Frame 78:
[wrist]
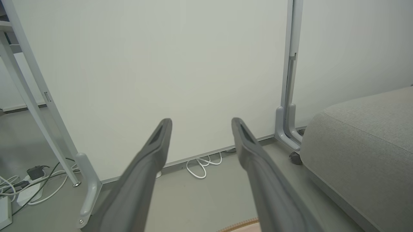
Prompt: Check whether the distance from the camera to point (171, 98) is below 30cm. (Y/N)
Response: N

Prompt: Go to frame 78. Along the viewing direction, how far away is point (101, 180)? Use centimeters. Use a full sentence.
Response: The depth of point (101, 180) is 70.4cm.

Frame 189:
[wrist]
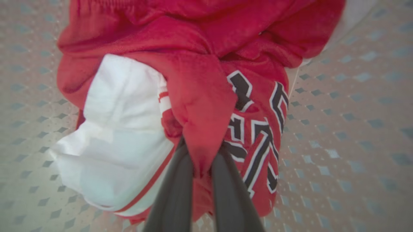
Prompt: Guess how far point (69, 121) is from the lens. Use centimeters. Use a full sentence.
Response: The camera sees point (69, 121) at a depth of 15.1cm.

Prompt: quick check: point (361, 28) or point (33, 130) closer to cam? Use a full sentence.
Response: Comparing point (361, 28) and point (33, 130), the smaller distance from the camera belongs to point (33, 130).

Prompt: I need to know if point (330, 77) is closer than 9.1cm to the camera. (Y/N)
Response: N

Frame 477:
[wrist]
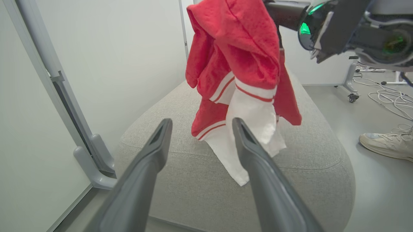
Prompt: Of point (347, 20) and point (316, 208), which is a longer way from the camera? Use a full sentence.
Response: Looking at point (347, 20) and point (316, 208), the one further back is point (316, 208).

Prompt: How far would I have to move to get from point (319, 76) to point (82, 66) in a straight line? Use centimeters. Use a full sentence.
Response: Point (319, 76) and point (82, 66) sit about 155.2cm from each other.

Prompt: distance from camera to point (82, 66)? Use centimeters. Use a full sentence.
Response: Looking through the camera, point (82, 66) is about 55.1cm away.

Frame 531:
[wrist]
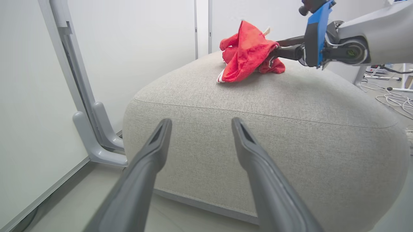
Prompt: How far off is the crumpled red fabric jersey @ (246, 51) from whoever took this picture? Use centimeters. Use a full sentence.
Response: The depth of the crumpled red fabric jersey @ (246, 51) is 29.6cm.

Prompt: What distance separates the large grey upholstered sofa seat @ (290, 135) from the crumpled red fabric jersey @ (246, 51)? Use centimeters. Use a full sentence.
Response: distance from the large grey upholstered sofa seat @ (290, 135) to the crumpled red fabric jersey @ (246, 51) is roughly 16.9cm

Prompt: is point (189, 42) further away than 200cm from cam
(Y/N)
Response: N

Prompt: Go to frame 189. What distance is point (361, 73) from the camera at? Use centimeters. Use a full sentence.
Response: In camera coordinates, point (361, 73) has a depth of 16.9cm.

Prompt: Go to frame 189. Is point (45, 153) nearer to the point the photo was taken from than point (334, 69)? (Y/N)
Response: Y

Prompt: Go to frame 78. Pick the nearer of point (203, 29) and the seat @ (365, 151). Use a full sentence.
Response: Of the two, point (203, 29) and the seat @ (365, 151), the one nearest the camera is the seat @ (365, 151).

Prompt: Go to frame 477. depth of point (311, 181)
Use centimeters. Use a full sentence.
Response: The image puts point (311, 181) at a depth of 25.9cm.

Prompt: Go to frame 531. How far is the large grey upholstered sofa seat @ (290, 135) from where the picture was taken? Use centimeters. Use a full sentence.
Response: The depth at the large grey upholstered sofa seat @ (290, 135) is 24.1cm.

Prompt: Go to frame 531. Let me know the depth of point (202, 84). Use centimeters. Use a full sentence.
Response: Along the camera's viewing axis, point (202, 84) is 33.8cm out.

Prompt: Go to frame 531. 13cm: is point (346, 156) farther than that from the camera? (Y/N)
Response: Y

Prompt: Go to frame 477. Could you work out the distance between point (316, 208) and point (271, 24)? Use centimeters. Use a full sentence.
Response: The distance from point (316, 208) to point (271, 24) is 30.3cm.

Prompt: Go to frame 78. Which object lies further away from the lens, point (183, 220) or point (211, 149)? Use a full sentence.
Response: Of point (183, 220) and point (211, 149), the one farther from the camera is point (211, 149).

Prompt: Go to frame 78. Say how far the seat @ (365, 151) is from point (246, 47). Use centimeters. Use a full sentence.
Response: The seat @ (365, 151) and point (246, 47) are 52.3cm apart.

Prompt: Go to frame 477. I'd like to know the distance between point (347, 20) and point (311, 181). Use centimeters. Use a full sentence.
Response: The vector from point (347, 20) to point (311, 181) has a length of 24.5cm.

